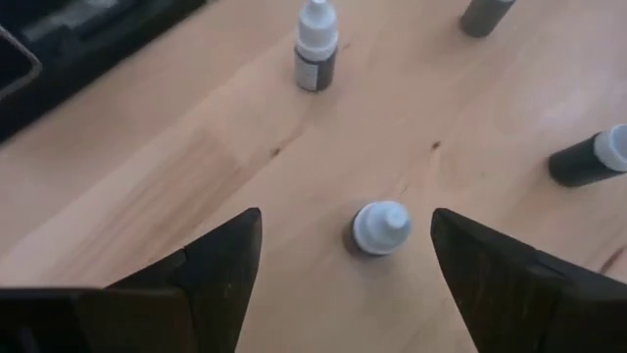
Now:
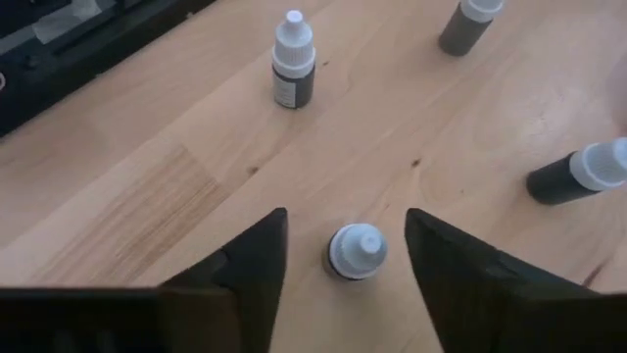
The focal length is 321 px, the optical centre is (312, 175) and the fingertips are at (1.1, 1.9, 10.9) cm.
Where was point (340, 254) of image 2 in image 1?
[364, 231]
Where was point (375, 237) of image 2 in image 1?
[400, 213]
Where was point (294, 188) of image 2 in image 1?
[315, 170]
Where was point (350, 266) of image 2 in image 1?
[374, 242]
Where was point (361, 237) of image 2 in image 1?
[386, 214]
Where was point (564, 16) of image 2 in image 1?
out of view
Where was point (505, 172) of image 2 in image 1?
[525, 154]
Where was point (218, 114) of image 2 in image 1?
[241, 97]
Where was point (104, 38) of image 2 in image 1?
[127, 24]
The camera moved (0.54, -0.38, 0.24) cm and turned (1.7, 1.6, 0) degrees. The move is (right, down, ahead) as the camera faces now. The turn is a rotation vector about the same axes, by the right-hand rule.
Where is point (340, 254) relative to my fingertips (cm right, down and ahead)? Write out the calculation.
In image 1: (364, 231)
Lens distortion: small
Without the rotation = (364, 231) rotated by (-1.7, -1.6, 0) degrees = (355, 241)
Parallax in x = 355 − 340 = 15 px
Pixels from centre = 355 − 312 = 43 px
Depth = (focal length × move right − pixels from centre × move ahead) ÷ parallax = (321 × 0.54 − 43 × 0.24) ÷ 15 = (173.34 − 10.32) ÷ 15 = 163.02 ÷ 15 = 10.9 cm
Right of the camera = (x − centre x) × depth ÷ focal length = (340 − 312) × 10.9 ÷ 321 = 1.0 cm
Down from the camera = (y − centre y) × depth ÷ focal length = (254 − 175) × 10.9 ÷ 321 = 2.7 cm
From the fingertips = (right, down, depth) − fingertips = (1.0, 2.7, 10.9) − (1.1, 1.9, 10.9) = (-0.1, 0.8, 0.0) cm
If I closed now, would that point be between the fingertips? yes
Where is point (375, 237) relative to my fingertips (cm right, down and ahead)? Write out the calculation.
In image 1: (400, 213)
Lens distortion: small
Without the rotation = (400, 213) rotated by (-1.7, -1.6, 0) degrees = (391, 222)
Parallax in x = 391 − 375 = 16 px
Pixels from centre = 391 − 312 = 79 px
Depth = (focal length × move right − pixels from centre × move ahead) ÷ parallax = (321 × 0.54 − 79 × 0.24) ÷ 16 = (173.34 − 18.96) ÷ 16 = 154.38 ÷ 16 = 9.6 cm
Right of the camera = (x − centre x) × depth ÷ focal length = (375 − 312) × 9.6 ÷ 321 = 1.9 cm
Down from the camera = (y − centre y) × depth ÷ focal length = (237 − 175) × 9.6 ÷ 321 = 1.9 cm
From the fingertips = (right, down, depth) − fingertips = (1.9, 1.9, 9.6) − (1.1, 1.9, 10.9) = (0.8, 0.0, -1.3) cm
If I closed now, would that point be between the fingertips? yes
